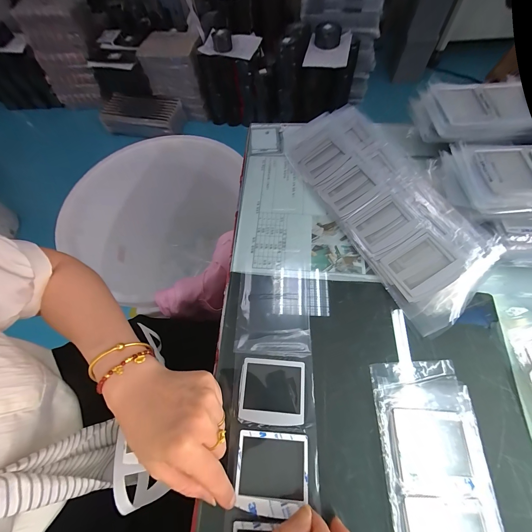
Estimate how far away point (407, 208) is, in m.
0.33
